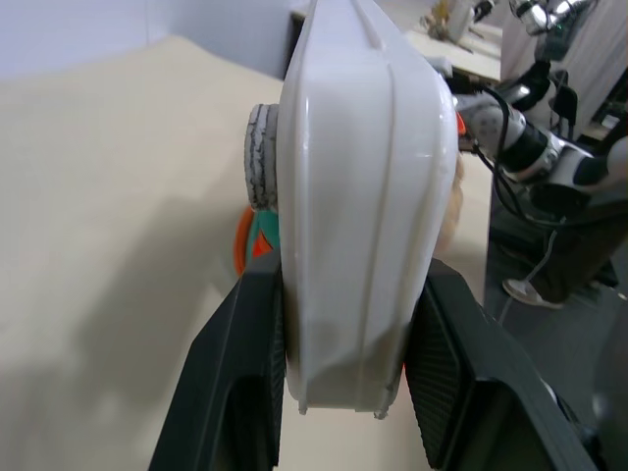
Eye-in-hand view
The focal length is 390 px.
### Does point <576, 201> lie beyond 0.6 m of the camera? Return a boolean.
false

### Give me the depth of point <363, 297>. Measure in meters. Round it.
The camera is 0.07 m from point <363, 297>.

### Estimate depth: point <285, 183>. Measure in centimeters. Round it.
Looks like 6 cm.

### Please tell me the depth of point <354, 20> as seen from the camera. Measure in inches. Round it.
I'd estimate 3 in.

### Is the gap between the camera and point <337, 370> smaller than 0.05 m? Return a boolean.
false

